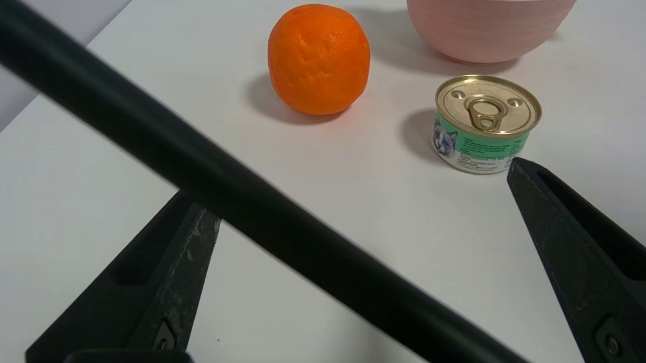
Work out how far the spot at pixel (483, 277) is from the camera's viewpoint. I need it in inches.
Roughly 7.5 in.
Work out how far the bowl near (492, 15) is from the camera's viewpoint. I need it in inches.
Roughly 10.6 in.
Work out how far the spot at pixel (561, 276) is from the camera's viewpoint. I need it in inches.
Roughly 3.6 in.
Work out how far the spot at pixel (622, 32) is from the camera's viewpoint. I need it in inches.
Roughly 14.9 in.
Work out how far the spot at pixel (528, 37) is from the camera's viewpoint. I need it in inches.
Roughly 11.3 in.
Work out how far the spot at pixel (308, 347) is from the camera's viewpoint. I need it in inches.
Roughly 6.7 in.
